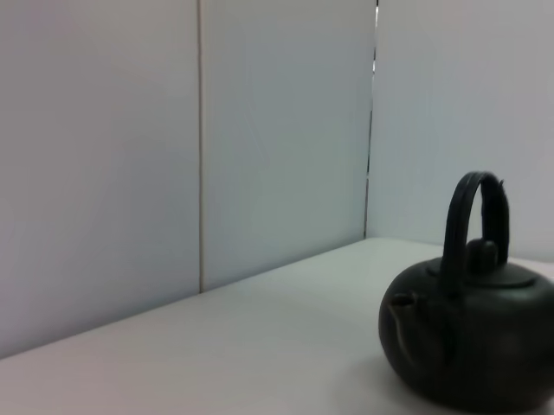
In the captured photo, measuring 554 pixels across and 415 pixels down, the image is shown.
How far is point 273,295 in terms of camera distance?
59.8 cm

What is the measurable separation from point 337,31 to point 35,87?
18.40 inches

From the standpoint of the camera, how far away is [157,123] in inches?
20.54

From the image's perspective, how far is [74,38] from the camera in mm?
438

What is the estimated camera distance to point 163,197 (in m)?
0.54

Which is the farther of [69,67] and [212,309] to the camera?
[212,309]

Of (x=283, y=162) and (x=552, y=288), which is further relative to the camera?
(x=283, y=162)

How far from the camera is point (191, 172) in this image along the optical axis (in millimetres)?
568

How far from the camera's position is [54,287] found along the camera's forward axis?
46.0 centimetres

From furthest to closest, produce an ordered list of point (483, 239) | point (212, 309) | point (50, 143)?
point (212, 309) → point (50, 143) → point (483, 239)

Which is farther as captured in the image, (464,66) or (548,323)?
(464,66)

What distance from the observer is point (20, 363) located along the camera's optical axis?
0.42 meters

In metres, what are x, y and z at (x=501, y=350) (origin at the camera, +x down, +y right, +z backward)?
(0.086, 0.141, -0.325)

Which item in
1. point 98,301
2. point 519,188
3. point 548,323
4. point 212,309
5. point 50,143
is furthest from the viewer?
point 519,188

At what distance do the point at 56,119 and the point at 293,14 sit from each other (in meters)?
0.35

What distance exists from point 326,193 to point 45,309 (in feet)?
1.51

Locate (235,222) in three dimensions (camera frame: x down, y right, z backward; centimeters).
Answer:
(1.6, -4.3, -63.9)

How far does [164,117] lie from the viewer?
52.6 cm

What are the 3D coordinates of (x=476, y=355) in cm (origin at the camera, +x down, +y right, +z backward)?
(9.0, 12.6, -32.7)

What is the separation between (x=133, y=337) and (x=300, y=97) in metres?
0.39

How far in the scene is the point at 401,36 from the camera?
0.84 m

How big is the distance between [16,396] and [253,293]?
0.28 metres

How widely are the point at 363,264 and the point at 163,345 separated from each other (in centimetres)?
36.7
